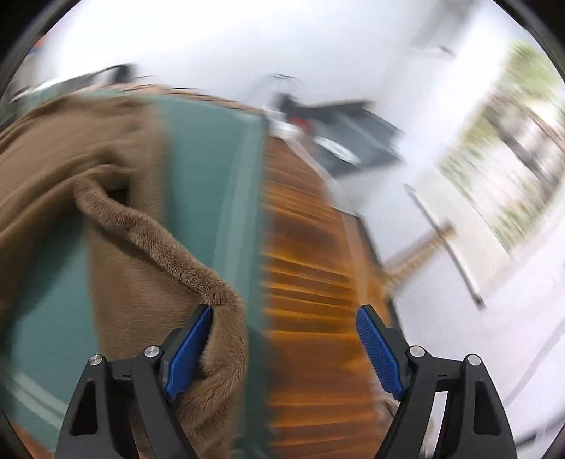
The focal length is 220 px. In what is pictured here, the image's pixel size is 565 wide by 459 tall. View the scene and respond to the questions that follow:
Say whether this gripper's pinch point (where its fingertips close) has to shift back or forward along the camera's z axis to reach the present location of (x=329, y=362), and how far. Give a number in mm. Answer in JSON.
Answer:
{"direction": "forward", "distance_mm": 34}

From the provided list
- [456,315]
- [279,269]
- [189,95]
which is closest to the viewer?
[279,269]

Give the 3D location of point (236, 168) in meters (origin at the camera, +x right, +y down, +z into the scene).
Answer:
(-0.075, -0.122, 0.308)

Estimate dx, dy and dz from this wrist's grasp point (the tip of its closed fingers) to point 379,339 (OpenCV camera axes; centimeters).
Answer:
(3.9, 0.2, -4.8)

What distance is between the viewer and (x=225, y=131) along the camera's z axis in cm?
39.7

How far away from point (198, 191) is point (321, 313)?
0.631 ft

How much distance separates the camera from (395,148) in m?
1.33

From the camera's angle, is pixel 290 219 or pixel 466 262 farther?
pixel 466 262

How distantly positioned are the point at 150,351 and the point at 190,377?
2.0cm

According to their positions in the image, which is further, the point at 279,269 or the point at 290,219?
the point at 290,219

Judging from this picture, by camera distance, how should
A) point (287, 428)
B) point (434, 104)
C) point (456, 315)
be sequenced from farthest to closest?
point (434, 104)
point (456, 315)
point (287, 428)

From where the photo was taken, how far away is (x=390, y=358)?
6.9 cm

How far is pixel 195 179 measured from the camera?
0.25m

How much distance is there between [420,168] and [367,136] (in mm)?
518

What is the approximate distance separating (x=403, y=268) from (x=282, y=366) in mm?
1009

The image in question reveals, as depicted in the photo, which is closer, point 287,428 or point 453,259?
point 287,428

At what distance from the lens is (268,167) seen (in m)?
0.35

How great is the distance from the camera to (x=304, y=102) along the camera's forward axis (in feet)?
5.71

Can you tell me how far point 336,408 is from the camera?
0.14m

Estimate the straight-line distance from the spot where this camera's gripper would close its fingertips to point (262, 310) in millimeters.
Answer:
49

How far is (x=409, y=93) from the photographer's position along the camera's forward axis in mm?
1219

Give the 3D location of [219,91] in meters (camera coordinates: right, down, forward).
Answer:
(-0.620, -1.469, 1.568)

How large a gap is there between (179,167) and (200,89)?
6.517 ft

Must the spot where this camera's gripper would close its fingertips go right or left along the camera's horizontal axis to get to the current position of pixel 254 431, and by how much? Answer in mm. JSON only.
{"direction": "left", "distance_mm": 22}

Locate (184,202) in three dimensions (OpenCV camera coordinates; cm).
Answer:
(-11.1, -5.2, 21.8)

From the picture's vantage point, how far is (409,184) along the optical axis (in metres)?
1.16

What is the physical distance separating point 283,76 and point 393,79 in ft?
3.52
